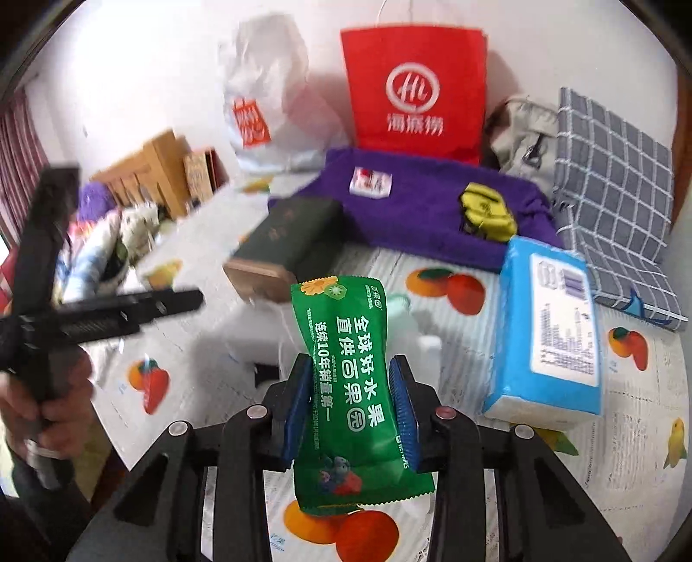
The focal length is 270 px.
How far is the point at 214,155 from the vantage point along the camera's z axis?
71.9cm

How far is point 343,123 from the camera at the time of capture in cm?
46.1

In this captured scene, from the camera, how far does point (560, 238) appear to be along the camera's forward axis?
0.247 meters

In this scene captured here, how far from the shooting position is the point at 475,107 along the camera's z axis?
30.2 cm

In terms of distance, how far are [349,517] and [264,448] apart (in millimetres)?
137

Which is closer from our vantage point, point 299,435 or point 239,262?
point 299,435

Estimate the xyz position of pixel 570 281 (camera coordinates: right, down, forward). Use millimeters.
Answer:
(189, -11, 172)

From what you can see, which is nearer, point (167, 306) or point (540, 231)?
point (167, 306)

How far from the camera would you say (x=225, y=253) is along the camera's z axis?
0.340 metres

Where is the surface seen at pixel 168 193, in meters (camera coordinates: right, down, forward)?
(-0.687, -0.375, 0.774)

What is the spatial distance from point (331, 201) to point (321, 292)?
16.9cm

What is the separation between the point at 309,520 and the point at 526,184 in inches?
19.29

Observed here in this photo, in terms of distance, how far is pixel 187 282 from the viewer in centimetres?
31.2

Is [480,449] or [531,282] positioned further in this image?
[531,282]

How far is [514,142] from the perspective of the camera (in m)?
0.323

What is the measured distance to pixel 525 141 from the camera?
12.22 inches

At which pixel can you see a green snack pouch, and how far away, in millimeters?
(346, 388), 105 millimeters

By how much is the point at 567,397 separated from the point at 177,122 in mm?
1159
